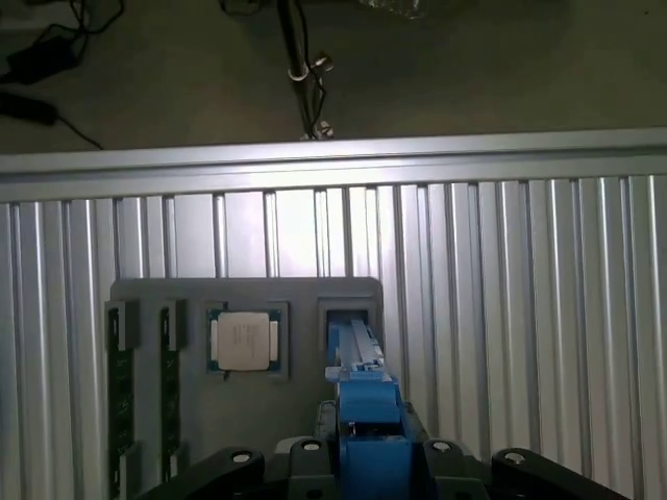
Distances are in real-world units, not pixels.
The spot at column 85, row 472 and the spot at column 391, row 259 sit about 28.7 centimeters from each other.
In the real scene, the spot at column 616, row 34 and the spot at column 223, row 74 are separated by 112.4 centimeters, point to point.
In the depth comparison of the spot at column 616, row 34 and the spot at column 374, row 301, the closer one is the spot at column 374, row 301.
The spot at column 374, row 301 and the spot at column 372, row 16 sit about 108.9 centimeters from each other.
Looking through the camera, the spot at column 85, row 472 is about 31.2 centimeters away.
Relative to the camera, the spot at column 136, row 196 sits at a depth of 31.7 centimeters.
